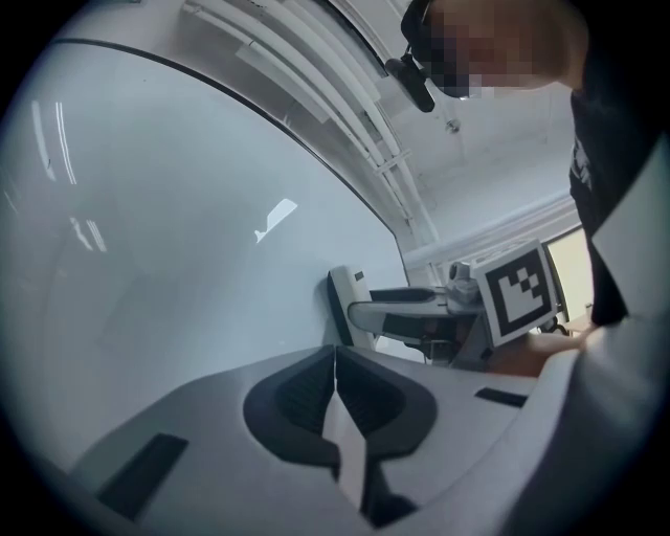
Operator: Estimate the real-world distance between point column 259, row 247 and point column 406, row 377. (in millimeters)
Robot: approx 147 millimeters
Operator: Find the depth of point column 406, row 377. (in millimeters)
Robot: It's 62 millimeters away.
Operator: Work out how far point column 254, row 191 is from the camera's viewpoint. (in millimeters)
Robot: I'd say 153 millimeters.
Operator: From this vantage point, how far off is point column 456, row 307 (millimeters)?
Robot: The depth is 109 millimeters.
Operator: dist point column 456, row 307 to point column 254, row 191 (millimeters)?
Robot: Somewhere around 226 millimeters.
